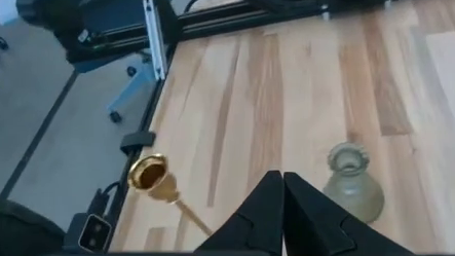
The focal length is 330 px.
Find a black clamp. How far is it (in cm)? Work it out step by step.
Pixel: (140, 140)
Opposite edges: (120, 147), (155, 134)
Span in the image = √((155 − 120)² + (147 − 134)²) = 37 px
Real span ≈ 6.2 cm
Distance from the camera = focal length × real span / span in the image = 330 × 6.2 / 37 = 55.3 cm
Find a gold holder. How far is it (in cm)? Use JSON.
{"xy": [151, 178], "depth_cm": 25.5}
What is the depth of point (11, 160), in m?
1.952
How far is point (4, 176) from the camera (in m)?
1.885
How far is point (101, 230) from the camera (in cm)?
43.7
